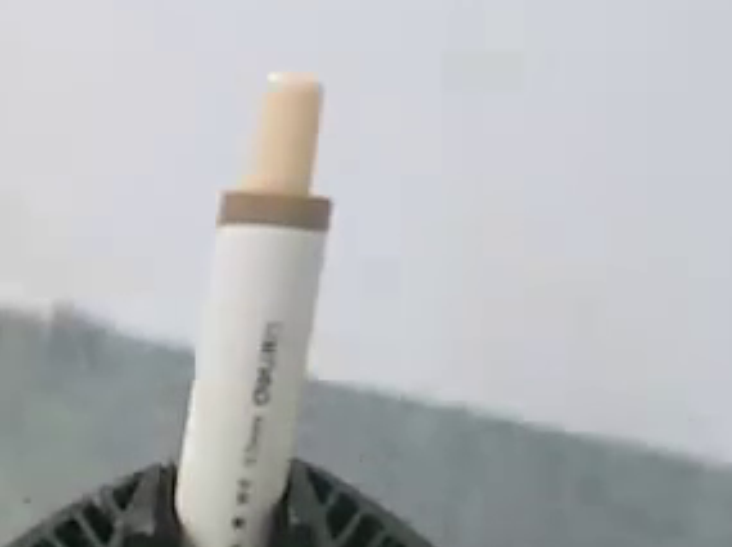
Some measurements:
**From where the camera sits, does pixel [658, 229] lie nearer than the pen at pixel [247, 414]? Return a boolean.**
false

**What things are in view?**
A white marker-like pen with a tan end and brown band, black gripper fingers, a grey surface and a pale area behind it.

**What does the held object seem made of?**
It seems to be made of plastic.

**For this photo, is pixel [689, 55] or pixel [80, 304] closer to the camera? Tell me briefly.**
For pixel [689, 55] versus pixel [80, 304], closer to the camera is pixel [689, 55].

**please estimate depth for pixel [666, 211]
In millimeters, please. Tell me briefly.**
Pixel [666, 211] has a depth from the camera of 516 millimetres.

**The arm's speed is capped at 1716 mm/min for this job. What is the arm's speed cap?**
1716 mm/min

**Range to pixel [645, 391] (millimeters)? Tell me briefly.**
In camera coordinates, pixel [645, 391] has a depth of 561 millimetres.

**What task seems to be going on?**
A gripper seems to be holding up a white marker or pen, perhaps to move or place it.

